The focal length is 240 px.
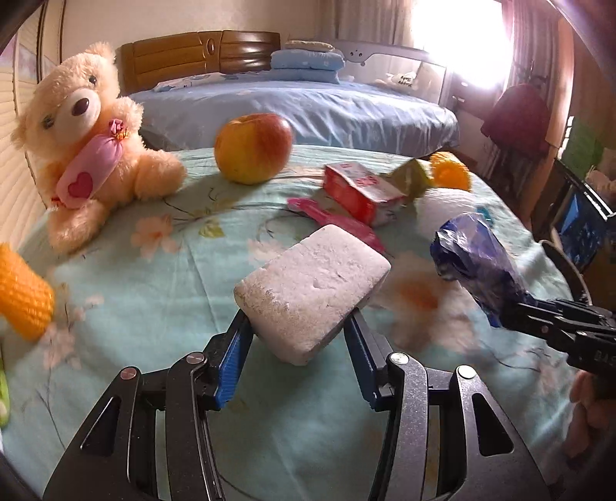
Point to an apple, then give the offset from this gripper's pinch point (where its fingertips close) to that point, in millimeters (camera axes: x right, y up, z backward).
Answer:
(252, 148), offset (-45, 144, -96)

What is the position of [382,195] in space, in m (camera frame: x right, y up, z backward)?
(0.083, 0.055, -0.214)

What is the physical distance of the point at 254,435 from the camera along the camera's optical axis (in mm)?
96

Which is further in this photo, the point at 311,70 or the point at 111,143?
the point at 311,70

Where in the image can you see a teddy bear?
(84,154)

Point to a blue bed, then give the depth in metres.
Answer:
(308, 104), 0.443 metres

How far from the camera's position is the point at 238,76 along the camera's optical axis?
1.56 metres

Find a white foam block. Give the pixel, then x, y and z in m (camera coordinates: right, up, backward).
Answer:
(312, 292), at (0.007, -0.018, -0.109)

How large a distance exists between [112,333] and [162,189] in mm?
170

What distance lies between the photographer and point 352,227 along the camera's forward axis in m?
0.20

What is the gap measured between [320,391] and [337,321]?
0.166ft

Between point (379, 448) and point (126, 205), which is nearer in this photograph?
point (379, 448)

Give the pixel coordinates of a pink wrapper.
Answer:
[335,222]

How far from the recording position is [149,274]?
0.17 metres

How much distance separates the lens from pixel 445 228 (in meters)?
0.13

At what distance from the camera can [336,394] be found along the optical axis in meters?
0.12

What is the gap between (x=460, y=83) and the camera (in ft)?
5.07

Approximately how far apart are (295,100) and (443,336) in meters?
0.50

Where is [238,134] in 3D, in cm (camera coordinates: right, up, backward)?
(-6.0, 12.5, -22.2)

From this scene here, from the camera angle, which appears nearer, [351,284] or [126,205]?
[351,284]

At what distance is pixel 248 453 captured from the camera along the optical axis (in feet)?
0.29

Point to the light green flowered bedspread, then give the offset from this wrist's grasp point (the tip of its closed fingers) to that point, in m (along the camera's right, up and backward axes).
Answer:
[161, 278], offset (-0.106, 0.016, -0.035)

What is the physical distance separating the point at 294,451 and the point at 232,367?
0.213 ft
